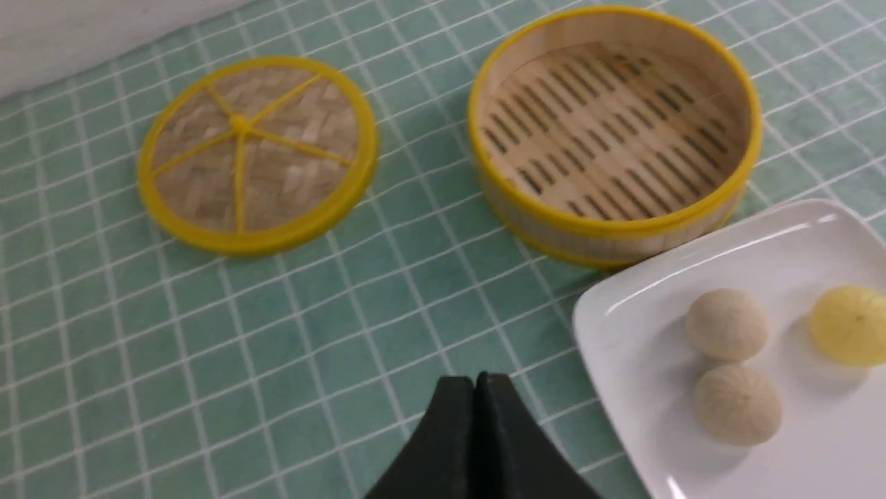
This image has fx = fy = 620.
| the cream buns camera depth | 41.9 cm |
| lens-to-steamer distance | 44.4 cm |
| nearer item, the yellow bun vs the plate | the yellow bun |
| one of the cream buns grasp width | 5.1 cm |
